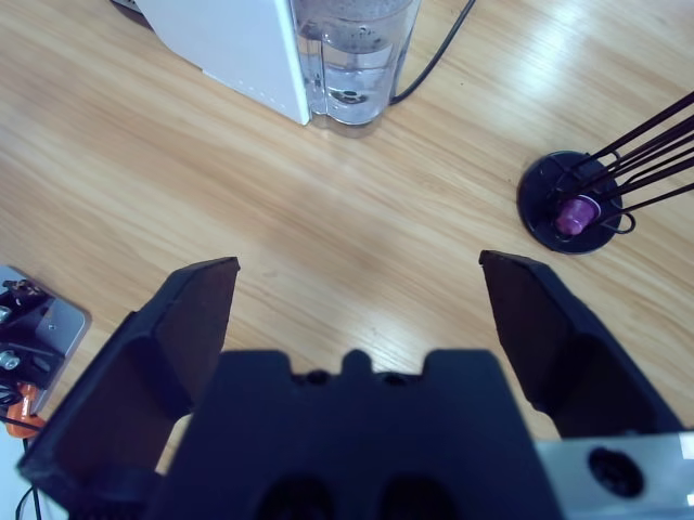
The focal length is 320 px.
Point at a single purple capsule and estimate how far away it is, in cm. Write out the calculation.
Pixel: (574, 211)
Opposite edges: (566, 203), (586, 226)
Span in the image = sqrt((586 - 566)^2 + (226 - 203)^2) = 30 px
Physical span: about 2.9 cm
Distance = focal length * physical span / span in the image = 320 * 2.9 / 30 = 30.9 cm
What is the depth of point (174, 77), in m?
0.339
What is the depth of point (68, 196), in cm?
32.1
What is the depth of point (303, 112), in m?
0.313
